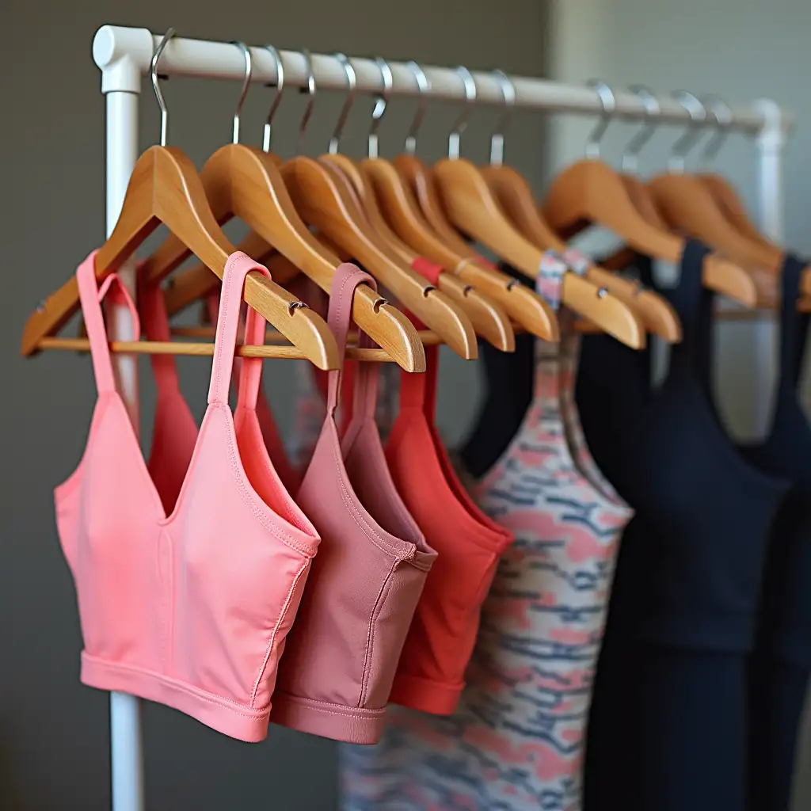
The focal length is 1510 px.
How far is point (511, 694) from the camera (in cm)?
149.9
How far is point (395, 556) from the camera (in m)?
1.227
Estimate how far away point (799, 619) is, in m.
1.631
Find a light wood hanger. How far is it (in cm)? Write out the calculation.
Location: (192, 226)
Opposite edges: (122, 211), (338, 352)
Size in the image = sqrt((338 - 122)^2 + (352 - 211)^2) = 258 px
Physical size: about 22.4 cm
Distance from the camera = focal length * physical size / size in the image = 1510 * 22.4 / 258 = 131.1 cm
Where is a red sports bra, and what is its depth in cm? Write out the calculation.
Location: (451, 543)
Opposite edges: (425, 261), (447, 712)
Size in the image = sqrt((447 - 425)^2 + (712 - 261)^2) = 452 px
Physical size: about 41.0 cm
Distance from the camera = focal length * physical size / size in the image = 1510 * 41.0 / 452 = 137.0 cm
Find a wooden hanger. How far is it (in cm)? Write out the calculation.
Location: (282, 230)
Opposite edges: (202, 172), (424, 367)
Size in the image = sqrt((424 - 202)^2 + (367 - 172)^2) = 295 px
Physical size: about 26.0 cm
Distance from the camera = focal length * physical size / size in the image = 1510 * 26.0 / 295 = 133.1 cm
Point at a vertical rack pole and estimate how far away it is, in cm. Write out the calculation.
Location: (775, 233)
Opposite edges: (761, 435), (773, 101)
Size in the image = sqrt((773 - 761)^2 + (435 - 101)^2) = 334 px
Physical size: about 40.3 cm
Distance from the camera = focal length * physical size / size in the image = 1510 * 40.3 / 334 = 182.2 cm
